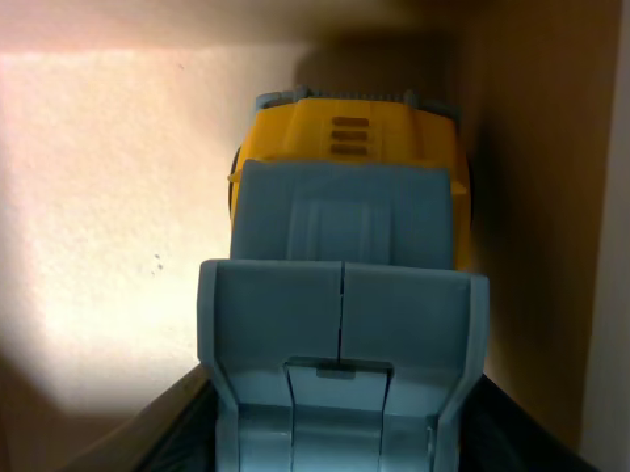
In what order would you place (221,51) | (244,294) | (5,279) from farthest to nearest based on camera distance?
(5,279) → (221,51) → (244,294)

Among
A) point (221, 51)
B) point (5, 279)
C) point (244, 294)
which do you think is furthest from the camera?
point (5, 279)

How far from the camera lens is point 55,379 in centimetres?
17.5

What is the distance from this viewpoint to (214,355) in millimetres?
72

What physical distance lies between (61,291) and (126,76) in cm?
8.5

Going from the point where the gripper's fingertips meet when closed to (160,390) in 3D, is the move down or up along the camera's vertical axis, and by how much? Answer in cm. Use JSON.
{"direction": "down", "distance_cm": 2.7}

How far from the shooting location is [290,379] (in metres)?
0.073

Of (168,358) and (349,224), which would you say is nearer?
(349,224)

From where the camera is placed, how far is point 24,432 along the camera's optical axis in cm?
18.1

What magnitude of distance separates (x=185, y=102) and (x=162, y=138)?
0.015m

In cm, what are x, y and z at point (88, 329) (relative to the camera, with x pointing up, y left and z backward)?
(-3.6, 8.8, -16.9)

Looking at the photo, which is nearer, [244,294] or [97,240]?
[244,294]

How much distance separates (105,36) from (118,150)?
0.038 metres

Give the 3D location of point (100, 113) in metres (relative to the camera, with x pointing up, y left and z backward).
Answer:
(0.043, 0.075, -0.151)

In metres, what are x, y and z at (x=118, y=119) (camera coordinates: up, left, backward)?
(0.041, 0.068, -0.151)

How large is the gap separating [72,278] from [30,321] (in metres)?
0.026

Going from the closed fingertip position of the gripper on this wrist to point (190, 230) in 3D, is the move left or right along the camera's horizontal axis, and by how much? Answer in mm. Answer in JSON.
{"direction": "left", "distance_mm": 50}

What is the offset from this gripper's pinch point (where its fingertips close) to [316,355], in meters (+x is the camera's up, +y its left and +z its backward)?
(0.014, 0.004, 0.024)

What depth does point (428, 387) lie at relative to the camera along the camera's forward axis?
0.071 m

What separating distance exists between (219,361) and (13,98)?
0.452ft

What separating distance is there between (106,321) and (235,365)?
11.7 centimetres

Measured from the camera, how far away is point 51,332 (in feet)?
0.560

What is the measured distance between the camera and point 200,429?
0.265 ft

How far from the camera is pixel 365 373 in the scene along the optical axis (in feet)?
0.231

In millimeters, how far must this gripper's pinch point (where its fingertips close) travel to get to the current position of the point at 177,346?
94

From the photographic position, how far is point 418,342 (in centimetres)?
6.9

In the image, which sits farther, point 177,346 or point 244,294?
point 177,346
